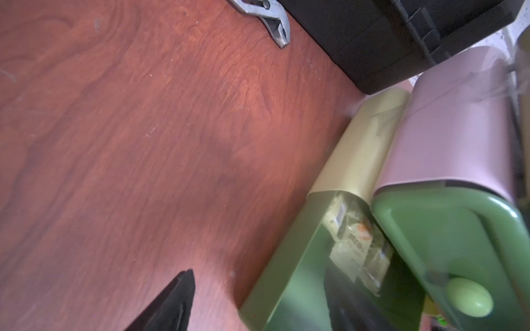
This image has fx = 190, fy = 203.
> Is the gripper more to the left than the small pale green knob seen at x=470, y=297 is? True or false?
True.
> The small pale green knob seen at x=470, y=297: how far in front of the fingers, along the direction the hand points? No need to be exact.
2 centimeters.
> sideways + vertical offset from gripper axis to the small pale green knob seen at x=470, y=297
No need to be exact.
Right 15 centimeters; down 5 centimeters.
